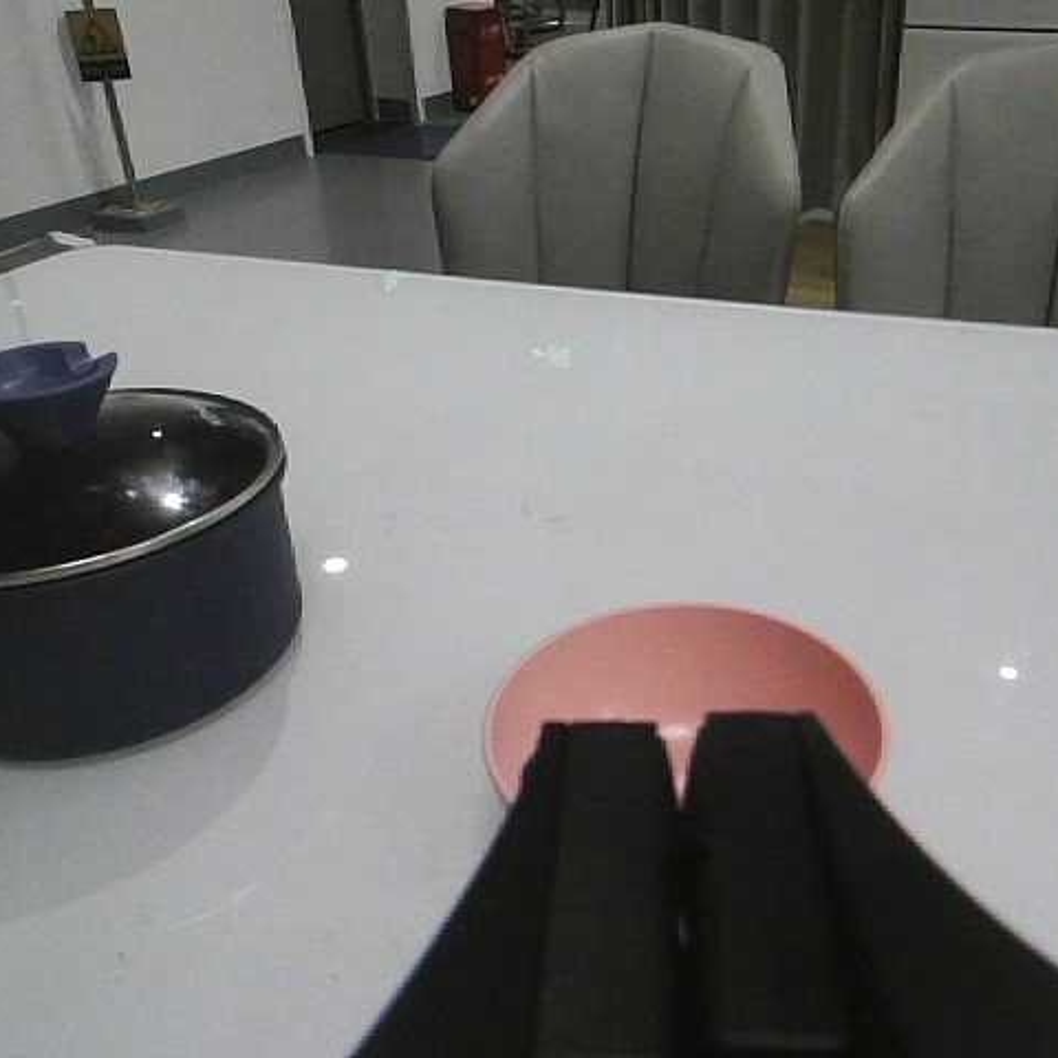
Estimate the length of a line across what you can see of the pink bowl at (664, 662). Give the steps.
Physical size ≈ 13.6 cm
Edges: (490, 706), (871, 687)
Size in the image = sqrt((871 - 490)^2 + (706 - 687)^2) = 381 px
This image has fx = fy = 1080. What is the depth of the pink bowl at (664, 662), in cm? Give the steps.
Depth = focal length * physical size / size in the image = 1080 * 13.6 / 381 = 38.6 cm
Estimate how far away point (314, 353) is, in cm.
83.4
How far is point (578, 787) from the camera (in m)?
0.10
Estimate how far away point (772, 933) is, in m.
0.09
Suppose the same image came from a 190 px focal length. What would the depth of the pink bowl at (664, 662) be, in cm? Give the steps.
Depth = focal length * physical size / size in the image = 190 * 13.6 / 381 = 6.8 cm
